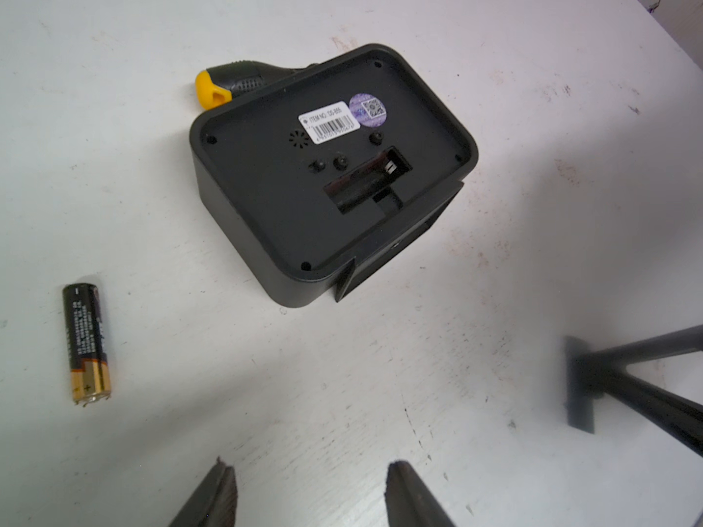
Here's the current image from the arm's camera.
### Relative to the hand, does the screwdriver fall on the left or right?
Left.

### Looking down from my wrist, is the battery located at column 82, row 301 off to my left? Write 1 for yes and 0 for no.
1

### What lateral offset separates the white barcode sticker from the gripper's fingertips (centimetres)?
Right by 1.0 cm.

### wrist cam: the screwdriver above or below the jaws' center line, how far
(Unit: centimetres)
Up by 10.2 cm.

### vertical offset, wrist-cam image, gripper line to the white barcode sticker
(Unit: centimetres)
Up by 8.4 cm.

